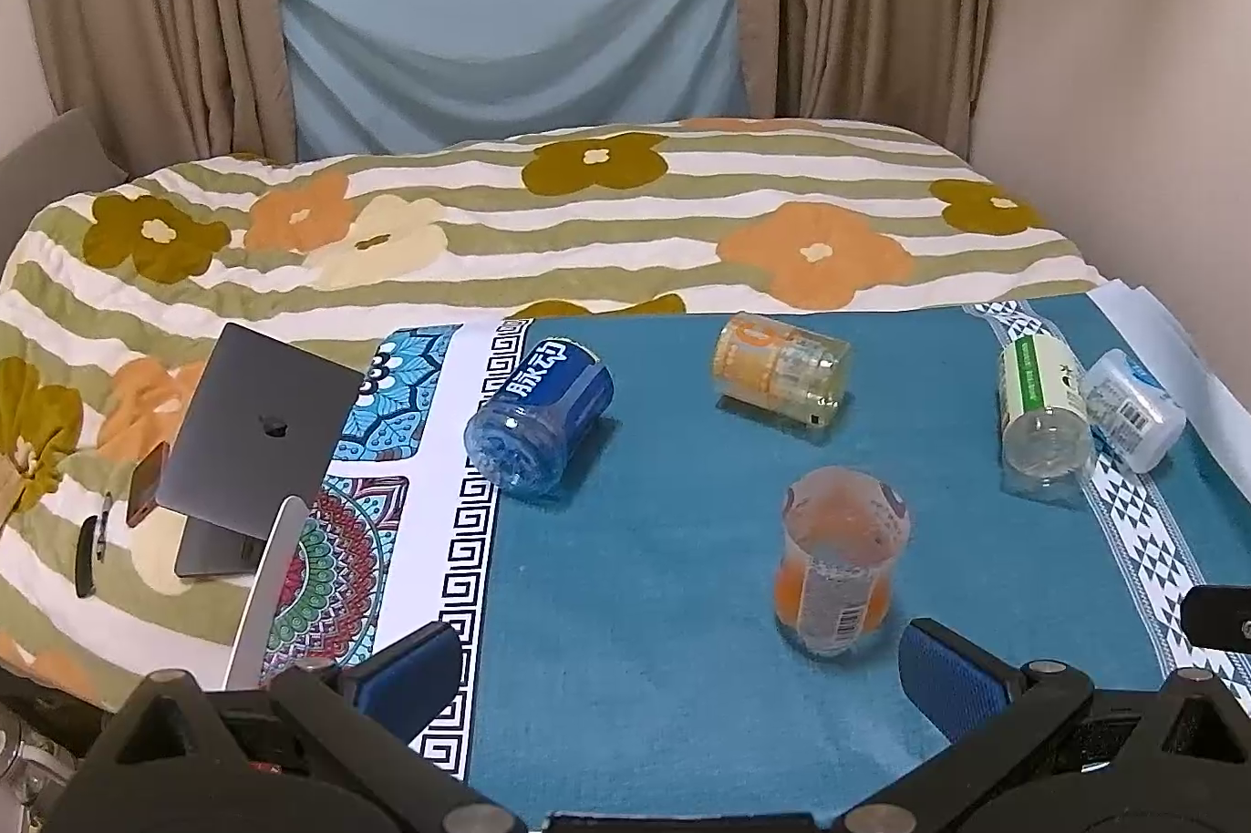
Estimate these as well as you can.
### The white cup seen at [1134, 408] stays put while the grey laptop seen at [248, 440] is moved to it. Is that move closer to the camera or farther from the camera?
Closer

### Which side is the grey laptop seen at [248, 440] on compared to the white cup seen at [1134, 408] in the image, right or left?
Left

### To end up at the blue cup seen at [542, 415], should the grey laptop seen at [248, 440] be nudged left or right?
Right

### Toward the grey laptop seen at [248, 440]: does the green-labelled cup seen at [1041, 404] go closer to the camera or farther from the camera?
Farther

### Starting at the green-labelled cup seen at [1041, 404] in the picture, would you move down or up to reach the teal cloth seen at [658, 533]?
Down

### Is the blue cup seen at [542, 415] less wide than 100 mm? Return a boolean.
True

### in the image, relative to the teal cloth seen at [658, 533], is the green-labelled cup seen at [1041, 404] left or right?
Right

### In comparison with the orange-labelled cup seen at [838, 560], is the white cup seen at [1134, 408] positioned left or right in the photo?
Right

